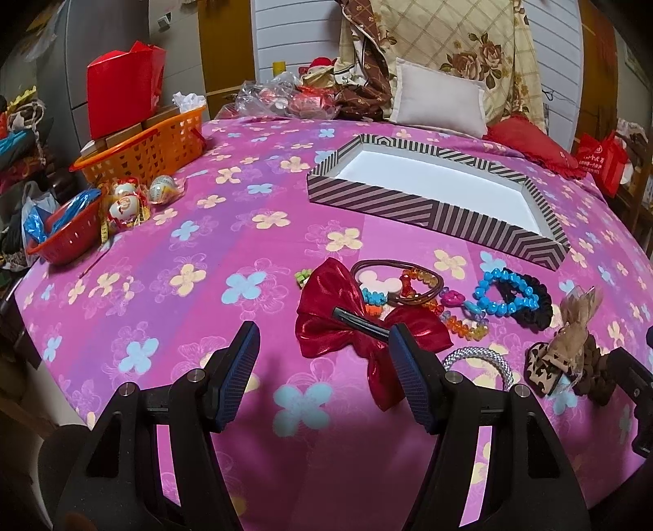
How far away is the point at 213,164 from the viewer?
0.442 m

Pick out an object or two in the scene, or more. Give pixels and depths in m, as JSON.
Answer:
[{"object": "red bow", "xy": [327, 327], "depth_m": 0.158}]

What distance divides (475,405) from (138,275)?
29.7 cm

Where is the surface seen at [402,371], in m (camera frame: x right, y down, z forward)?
(0.033, 0.043, 0.094)

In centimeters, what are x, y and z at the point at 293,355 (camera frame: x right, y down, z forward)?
(-2.0, 5.9, 16.0)

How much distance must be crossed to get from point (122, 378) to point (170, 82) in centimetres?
173.4

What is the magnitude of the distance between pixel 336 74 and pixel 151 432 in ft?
3.805

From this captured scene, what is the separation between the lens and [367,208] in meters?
0.273

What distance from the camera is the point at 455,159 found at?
37.6cm

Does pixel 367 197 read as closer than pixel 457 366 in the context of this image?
No

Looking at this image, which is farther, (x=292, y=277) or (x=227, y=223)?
(x=227, y=223)

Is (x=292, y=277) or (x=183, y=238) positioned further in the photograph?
(x=183, y=238)

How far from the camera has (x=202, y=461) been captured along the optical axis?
0.135 ft

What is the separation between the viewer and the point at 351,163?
15.35 inches

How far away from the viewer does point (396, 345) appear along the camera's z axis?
0.342 feet

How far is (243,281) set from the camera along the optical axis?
21.1cm

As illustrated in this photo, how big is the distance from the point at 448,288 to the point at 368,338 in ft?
0.290

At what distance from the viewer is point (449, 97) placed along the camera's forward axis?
74.5 cm
